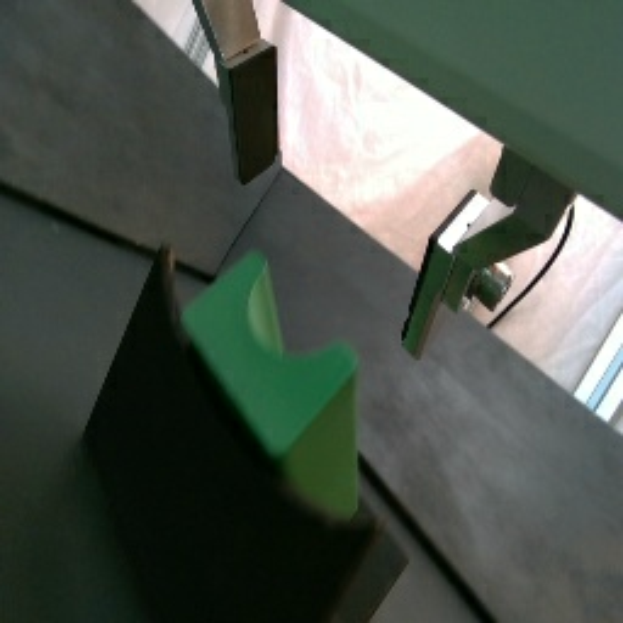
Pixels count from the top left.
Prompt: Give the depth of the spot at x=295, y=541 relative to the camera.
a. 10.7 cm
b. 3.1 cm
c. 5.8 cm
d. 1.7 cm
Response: a. 10.7 cm

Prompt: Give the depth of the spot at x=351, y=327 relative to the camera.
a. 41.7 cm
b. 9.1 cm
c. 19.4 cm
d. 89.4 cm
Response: a. 41.7 cm

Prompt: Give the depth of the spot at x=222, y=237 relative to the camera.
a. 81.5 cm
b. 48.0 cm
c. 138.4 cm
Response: b. 48.0 cm

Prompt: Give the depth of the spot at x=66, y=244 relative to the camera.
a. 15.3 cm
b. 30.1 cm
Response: b. 30.1 cm

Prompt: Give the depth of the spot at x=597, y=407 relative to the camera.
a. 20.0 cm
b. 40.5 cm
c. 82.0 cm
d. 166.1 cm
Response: b. 40.5 cm

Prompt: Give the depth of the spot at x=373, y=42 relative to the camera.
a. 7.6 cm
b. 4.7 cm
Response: a. 7.6 cm

